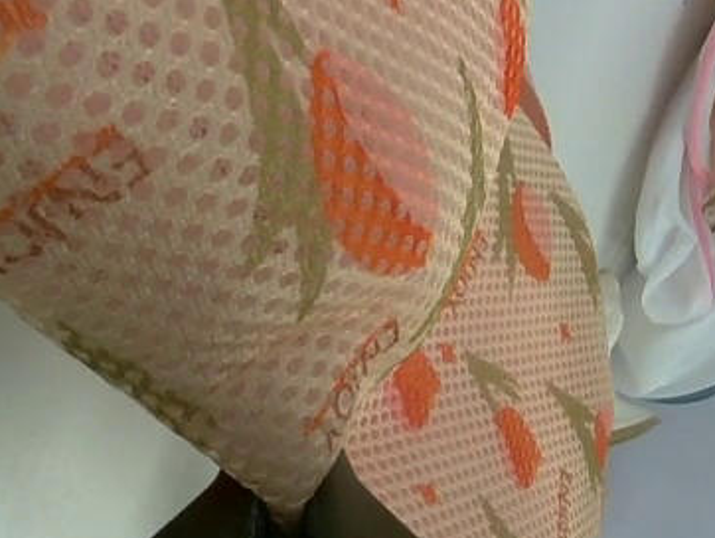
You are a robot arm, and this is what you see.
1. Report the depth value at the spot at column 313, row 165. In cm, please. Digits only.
9.4
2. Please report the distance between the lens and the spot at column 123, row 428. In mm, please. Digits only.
198
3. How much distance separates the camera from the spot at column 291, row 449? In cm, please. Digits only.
9.7
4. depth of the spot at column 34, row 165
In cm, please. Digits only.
7.4
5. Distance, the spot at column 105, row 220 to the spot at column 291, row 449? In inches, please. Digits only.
1.5
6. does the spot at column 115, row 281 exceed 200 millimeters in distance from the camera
Nope
